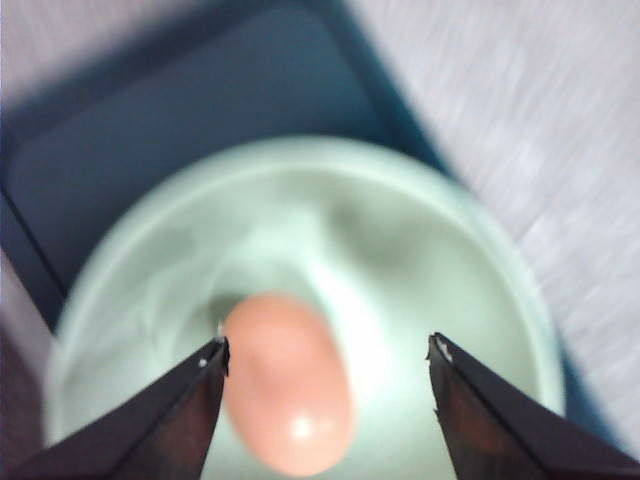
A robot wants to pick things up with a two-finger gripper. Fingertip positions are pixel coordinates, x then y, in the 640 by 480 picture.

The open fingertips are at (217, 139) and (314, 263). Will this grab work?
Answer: Yes

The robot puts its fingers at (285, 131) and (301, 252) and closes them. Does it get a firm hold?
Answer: Yes

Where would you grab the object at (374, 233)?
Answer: [[311, 131], [327, 278]]

